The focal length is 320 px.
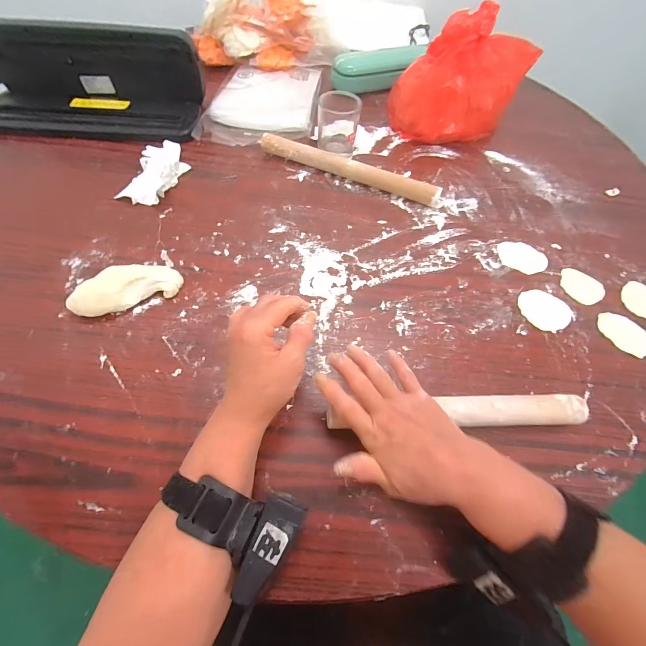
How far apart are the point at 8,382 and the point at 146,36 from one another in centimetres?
57.3

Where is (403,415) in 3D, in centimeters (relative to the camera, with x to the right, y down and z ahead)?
(6.9, 8.0, 27.8)

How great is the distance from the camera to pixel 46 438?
0.977 feet

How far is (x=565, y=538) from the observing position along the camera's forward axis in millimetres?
210

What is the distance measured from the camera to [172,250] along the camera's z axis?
422 millimetres

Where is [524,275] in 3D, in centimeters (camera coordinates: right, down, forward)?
(27.0, -6.3, 43.2)

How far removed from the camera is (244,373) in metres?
0.252

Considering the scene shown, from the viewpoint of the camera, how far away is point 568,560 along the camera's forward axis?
0.206 m

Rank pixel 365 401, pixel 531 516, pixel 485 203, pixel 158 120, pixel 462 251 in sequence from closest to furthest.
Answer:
1. pixel 531 516
2. pixel 365 401
3. pixel 462 251
4. pixel 485 203
5. pixel 158 120

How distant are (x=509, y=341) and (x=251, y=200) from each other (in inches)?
15.67

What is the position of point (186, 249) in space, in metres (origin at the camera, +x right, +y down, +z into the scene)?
(-0.180, -0.097, 0.423)

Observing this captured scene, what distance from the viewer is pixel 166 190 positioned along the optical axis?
477 millimetres

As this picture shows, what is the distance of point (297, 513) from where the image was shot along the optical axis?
0.780 feet

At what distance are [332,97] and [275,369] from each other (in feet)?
1.499

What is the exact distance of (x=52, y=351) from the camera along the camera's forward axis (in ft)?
1.126

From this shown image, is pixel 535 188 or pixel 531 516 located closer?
pixel 531 516

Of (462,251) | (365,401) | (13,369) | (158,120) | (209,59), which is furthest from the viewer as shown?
(209,59)

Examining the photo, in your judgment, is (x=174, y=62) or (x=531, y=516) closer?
(x=531, y=516)

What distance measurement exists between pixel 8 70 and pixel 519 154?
0.916 meters

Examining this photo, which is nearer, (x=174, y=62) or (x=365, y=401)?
(x=365, y=401)

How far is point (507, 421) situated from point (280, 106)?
24.93 inches

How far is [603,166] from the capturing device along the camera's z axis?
0.568 metres

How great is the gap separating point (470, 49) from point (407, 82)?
10.0 cm
